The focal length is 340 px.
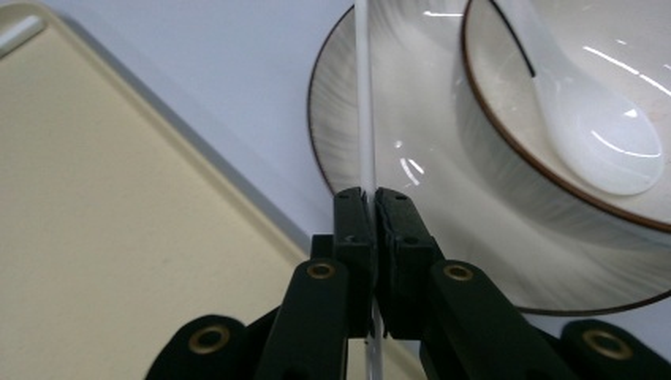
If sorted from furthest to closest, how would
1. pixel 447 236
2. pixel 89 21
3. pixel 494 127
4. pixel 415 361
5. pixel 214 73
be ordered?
pixel 89 21 > pixel 214 73 > pixel 447 236 > pixel 415 361 > pixel 494 127

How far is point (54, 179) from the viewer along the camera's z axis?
18.5 cm

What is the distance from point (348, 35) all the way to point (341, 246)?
0.436 ft

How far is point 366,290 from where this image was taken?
77 millimetres

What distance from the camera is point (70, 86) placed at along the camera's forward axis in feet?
0.682

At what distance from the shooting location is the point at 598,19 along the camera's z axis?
14.6 centimetres

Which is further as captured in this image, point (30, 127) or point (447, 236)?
point (30, 127)

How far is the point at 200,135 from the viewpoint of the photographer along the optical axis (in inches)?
7.44

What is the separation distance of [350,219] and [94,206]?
0.514ft

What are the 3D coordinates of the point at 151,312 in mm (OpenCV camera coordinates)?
(-83, 55, 154)

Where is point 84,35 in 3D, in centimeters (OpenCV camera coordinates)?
(-16.6, -10.3, 22.6)

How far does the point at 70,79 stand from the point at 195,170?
11.2cm

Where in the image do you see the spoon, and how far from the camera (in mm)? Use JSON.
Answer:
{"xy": [602, 125], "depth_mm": 161}

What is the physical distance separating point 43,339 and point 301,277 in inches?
6.30

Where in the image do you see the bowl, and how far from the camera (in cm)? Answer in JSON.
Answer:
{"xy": [513, 95], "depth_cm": 17.0}

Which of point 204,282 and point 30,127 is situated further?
point 30,127

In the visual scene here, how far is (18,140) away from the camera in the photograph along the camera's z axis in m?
0.197

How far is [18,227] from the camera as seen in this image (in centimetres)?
17.6

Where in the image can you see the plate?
(380, 149)

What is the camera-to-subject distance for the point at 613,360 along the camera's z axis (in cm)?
5.0
